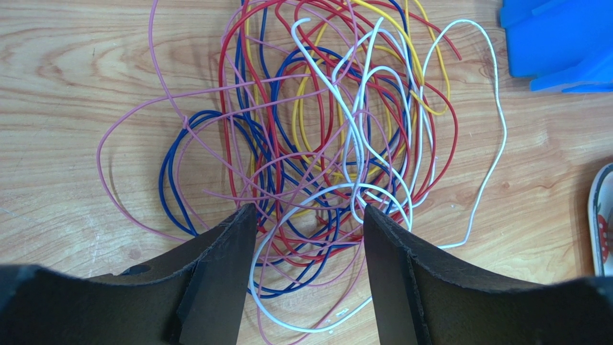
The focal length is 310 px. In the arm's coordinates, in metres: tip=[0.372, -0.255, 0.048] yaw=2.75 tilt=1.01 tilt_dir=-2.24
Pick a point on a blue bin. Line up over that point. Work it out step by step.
Blue bin: pixel (558, 30)
Going straight down, the gripper lands at: (288, 212)
Offset right in the picture ≈ 0.191 m
Offset up in the picture ≈ 0.131 m
Picture right, in the arm's axes = (cos(yaw), sin(yaw)) = (cos(2.75), sin(2.75)) = (-0.924, 0.382)
Picture up, in the arm's axes = (-sin(yaw), cos(yaw)) = (-0.382, -0.924)
Move = offset right · picture right + offset up · picture up = 0.191 · (-0.924, 0.382) + 0.131 · (-0.382, -0.924) = (-0.227, -0.048) m
New position = tip + move = (0.372, -0.255) + (-0.227, -0.048) = (0.145, -0.303) m
Distance to move = √((-0.227)² + (-0.048)²) = 0.232 m
Lined up to begin with (within 0.02 m)? 0.232 ≥ 0.02, so no
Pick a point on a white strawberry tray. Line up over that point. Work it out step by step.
White strawberry tray: pixel (599, 243)
Going straight down, the gripper lands at: (288, 212)
Offset right in the picture ≈ 0.305 m
Offset up in the picture ≈ -0.032 m
Picture right, in the arm's axes = (cos(yaw), sin(yaw)) = (cos(2.75), sin(2.75)) = (-0.924, 0.382)
Picture up, in the arm's axes = (-sin(yaw), cos(yaw)) = (-0.382, -0.924)
Move = offset right · picture right + offset up · picture up = 0.305 · (-0.924, 0.382) + (-0.032) · (-0.382, -0.924) = (-0.270, 0.146) m
New position = tip + move = (0.372, -0.255) + (-0.270, 0.146) = (0.102, -0.109) m
Distance to move = √((-0.270)² + 0.146²) = 0.307 m
Lined up to begin with (within 0.02 m)? 0.307 ≥ 0.02, so no
